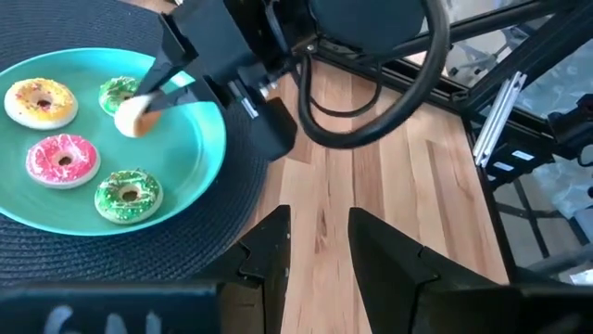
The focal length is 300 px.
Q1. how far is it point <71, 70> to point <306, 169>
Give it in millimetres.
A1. 267

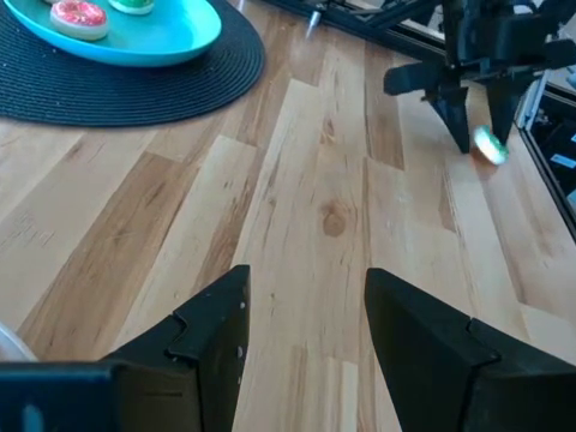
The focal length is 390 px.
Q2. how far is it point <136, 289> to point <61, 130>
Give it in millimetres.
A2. 147

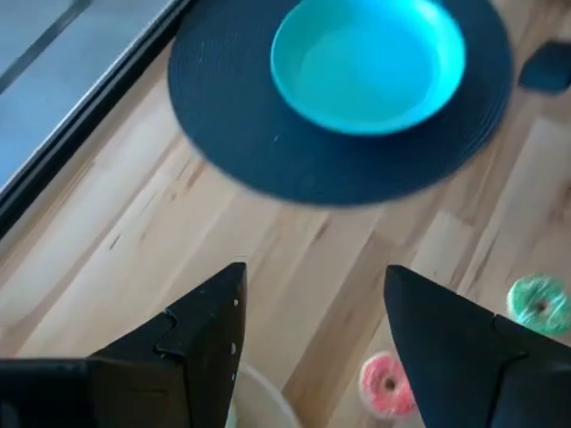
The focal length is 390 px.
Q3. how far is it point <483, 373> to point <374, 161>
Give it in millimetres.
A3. 340

